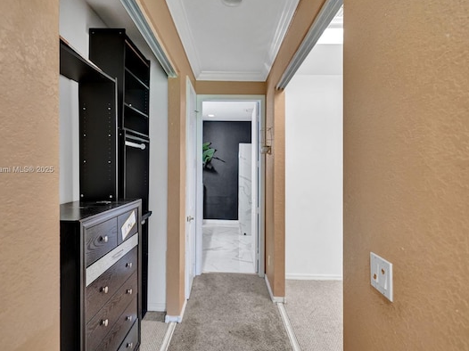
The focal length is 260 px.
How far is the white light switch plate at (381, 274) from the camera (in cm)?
79.3
